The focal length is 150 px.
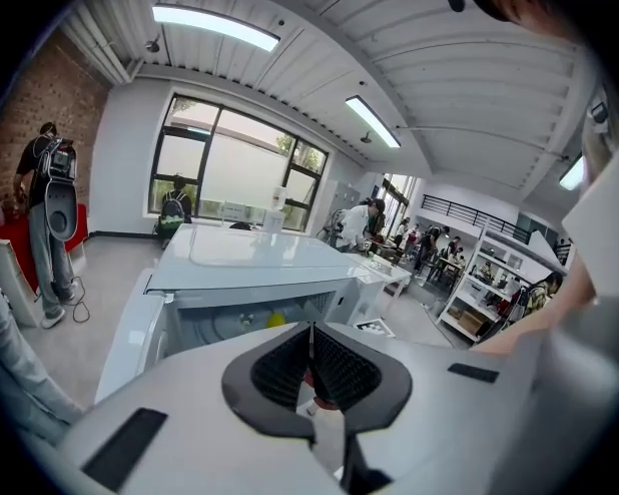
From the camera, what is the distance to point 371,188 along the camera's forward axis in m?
4.432

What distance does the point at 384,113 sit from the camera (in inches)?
66.63

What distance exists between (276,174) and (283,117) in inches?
46.38

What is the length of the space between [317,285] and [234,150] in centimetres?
323.8

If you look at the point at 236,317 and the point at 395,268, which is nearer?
the point at 236,317

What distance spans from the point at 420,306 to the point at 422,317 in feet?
1.578

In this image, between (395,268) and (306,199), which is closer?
(395,268)

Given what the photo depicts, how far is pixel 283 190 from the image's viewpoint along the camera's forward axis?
2.656m

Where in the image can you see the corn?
(276, 320)

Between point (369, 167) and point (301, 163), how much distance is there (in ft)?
6.370

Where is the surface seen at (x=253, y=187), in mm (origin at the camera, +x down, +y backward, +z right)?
(-1246, -2960, -1162)

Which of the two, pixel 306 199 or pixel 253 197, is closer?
pixel 253 197

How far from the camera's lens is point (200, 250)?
0.237 metres

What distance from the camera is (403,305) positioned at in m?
2.468

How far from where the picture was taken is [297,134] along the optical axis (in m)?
2.863

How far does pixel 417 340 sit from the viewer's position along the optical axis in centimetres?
161.9

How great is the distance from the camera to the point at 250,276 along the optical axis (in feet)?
0.723

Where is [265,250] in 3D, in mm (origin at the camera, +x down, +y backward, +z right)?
(6, -329, -96)
